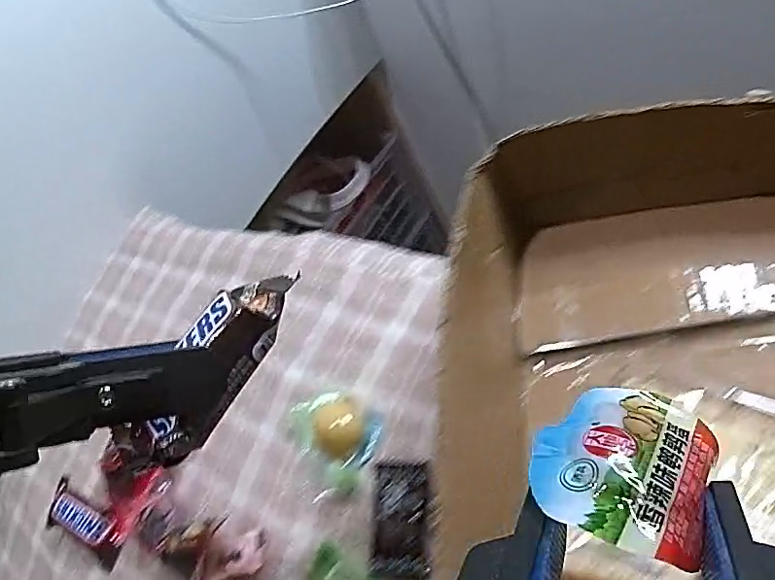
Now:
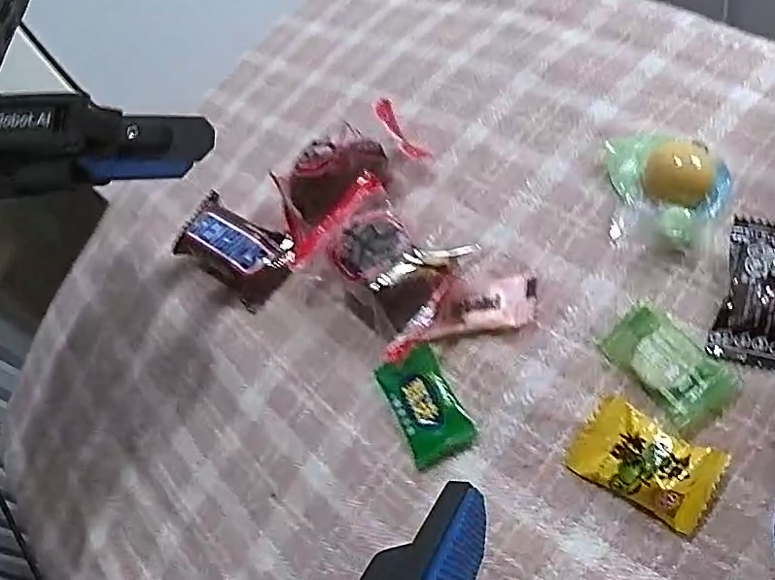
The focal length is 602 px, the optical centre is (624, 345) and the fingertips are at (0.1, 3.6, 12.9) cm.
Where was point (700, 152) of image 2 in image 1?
[349, 408]
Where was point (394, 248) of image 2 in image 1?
[165, 529]
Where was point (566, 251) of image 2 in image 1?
[279, 504]
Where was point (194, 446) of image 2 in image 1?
out of view
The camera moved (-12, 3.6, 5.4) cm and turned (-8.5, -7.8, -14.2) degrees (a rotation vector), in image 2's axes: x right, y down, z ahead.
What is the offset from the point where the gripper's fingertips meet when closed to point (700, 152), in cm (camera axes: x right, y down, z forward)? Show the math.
Match in image 1: (349, 408)
Lens distortion: too large to triangulate
Depth ≈ 21.6 cm
Right of the camera ≈ 2.8 cm
Down from the camera ≈ -7.2 cm
Offset = (right, down, depth) − fingertips = (2.8, -7.2, 21.6) − (0.1, 3.6, 12.9) = (2.7, -10.8, 8.7) cm
Between the fingers? no
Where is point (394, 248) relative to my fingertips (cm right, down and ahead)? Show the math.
Match in image 1: (165, 529)
Lens distortion: too large to triangulate
Depth ≈ 20.2 cm
Right of the camera ≈ -8.2 cm
Down from the camera ≈ -3.5 cm
Offset = (right, down, depth) − fingertips = (-8.2, -3.5, 20.2) − (0.1, 3.6, 12.9) = (-8.3, -7.1, 7.3) cm
Between the fingers? no
